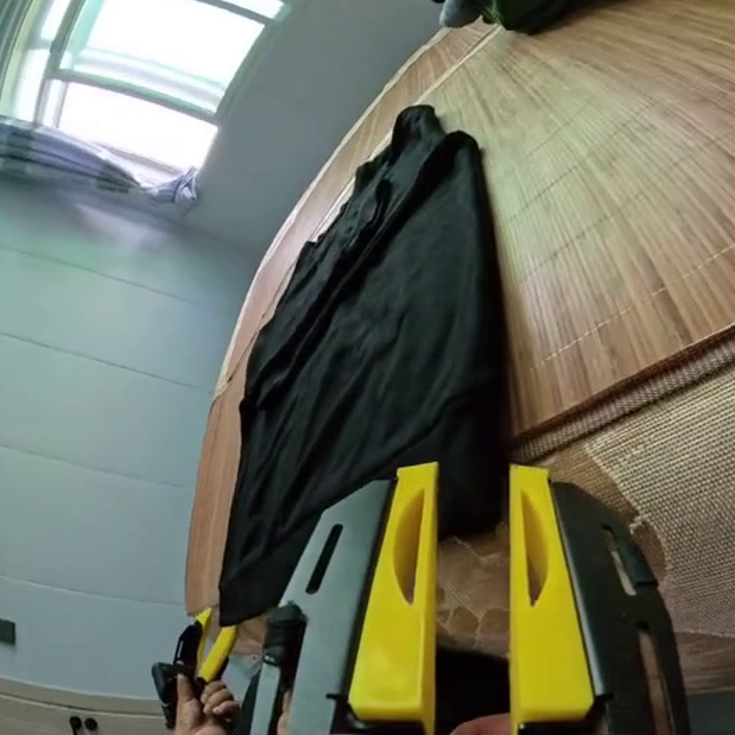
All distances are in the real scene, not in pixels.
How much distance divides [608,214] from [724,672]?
0.863 ft

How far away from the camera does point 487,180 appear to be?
35.9 cm

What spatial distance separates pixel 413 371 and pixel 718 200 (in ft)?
0.735

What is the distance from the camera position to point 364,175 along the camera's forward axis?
2.367 feet

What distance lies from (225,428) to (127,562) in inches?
45.28

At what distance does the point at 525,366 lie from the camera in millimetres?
206

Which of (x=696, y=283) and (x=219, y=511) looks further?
(x=219, y=511)

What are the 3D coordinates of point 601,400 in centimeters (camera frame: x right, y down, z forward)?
(10.0, 1.0, 14.9)

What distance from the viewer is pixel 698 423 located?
10.9 cm

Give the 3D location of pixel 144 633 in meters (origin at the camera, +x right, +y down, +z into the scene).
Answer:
(-1.203, 1.164, 1.506)

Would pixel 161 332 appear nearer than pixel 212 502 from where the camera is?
No

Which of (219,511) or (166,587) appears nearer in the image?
(219,511)

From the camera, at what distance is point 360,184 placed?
722 millimetres

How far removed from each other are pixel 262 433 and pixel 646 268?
59.5 centimetres

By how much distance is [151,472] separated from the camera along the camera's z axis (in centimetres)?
199.7

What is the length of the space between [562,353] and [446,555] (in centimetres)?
12.9

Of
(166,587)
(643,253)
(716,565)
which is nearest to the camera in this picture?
(716,565)

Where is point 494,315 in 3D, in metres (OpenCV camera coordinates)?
(0.078, -0.035, 0.241)

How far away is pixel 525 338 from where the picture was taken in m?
0.215

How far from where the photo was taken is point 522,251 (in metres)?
0.256

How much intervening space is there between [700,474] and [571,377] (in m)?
0.080

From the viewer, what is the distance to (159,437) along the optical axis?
6.981 feet

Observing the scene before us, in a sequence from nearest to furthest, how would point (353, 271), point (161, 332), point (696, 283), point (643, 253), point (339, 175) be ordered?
point (696, 283), point (643, 253), point (353, 271), point (339, 175), point (161, 332)
